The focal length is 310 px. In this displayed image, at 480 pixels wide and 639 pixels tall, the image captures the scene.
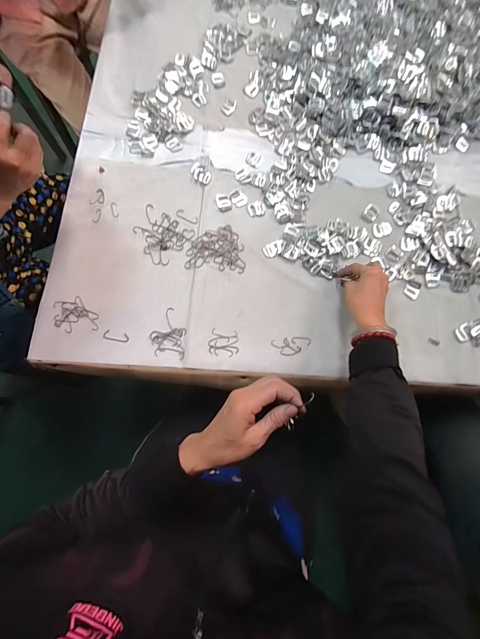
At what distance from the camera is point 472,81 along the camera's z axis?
681 millimetres

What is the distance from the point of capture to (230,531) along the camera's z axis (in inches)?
12.58

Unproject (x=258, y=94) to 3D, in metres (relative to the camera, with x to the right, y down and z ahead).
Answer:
(0.041, -0.492, 0.669)

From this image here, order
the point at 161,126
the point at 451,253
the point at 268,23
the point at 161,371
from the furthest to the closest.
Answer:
1. the point at 268,23
2. the point at 161,126
3. the point at 451,253
4. the point at 161,371

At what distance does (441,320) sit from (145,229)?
561 mm

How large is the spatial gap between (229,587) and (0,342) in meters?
0.634

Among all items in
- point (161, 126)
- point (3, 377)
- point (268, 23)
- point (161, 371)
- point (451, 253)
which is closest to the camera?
point (161, 371)

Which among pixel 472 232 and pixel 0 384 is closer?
pixel 472 232

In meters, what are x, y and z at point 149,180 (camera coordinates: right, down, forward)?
(-0.176, -0.271, 0.598)

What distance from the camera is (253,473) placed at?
1.740ft

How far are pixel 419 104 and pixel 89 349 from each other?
0.786 m

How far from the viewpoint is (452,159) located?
63.5cm

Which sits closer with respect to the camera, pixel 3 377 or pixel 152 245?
pixel 152 245

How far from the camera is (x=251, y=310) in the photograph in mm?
538

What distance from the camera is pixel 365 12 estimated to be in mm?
694

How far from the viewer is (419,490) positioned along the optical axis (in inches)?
12.16

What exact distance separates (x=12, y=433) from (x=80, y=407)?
27.7 centimetres

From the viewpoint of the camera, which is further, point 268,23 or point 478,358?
point 268,23

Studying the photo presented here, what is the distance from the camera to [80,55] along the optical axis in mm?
930

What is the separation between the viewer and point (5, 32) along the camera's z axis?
0.833 m

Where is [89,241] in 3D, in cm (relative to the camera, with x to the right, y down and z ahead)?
(-27.5, -14.4, 56.2)

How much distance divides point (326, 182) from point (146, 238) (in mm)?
369

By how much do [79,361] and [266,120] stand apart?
598 mm
